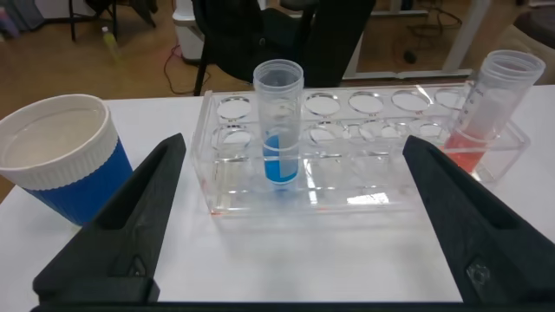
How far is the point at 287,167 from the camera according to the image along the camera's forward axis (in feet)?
0.691

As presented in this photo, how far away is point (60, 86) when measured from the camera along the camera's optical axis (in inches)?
67.52

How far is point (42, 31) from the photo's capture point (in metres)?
2.267

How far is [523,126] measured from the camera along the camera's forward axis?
0.305 meters

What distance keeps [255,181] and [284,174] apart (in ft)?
0.167

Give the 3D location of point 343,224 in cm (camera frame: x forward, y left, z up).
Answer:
(23.0, -5.8, -5.7)

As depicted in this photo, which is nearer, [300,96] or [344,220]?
[300,96]

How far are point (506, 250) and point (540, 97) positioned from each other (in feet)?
1.258

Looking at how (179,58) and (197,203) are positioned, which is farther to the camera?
(179,58)

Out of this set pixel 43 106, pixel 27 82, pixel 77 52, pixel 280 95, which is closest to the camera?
pixel 280 95

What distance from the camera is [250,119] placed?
0.728 ft

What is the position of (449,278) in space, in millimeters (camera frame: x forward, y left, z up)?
(199, -127, -89)

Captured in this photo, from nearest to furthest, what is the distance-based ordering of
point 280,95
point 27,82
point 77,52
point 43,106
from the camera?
point 280,95
point 43,106
point 27,82
point 77,52

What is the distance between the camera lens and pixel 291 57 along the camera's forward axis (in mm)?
845

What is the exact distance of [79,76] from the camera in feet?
5.841

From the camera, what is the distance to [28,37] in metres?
2.198

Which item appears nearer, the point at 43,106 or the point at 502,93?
the point at 502,93

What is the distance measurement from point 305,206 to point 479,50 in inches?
88.06

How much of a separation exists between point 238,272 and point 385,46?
6.827 ft

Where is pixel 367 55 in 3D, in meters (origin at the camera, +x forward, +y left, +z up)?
(1.846, -0.625, 0.657)

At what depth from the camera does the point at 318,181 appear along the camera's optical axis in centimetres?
25.7

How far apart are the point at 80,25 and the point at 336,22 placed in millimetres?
2475

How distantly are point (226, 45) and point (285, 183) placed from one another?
0.783 metres
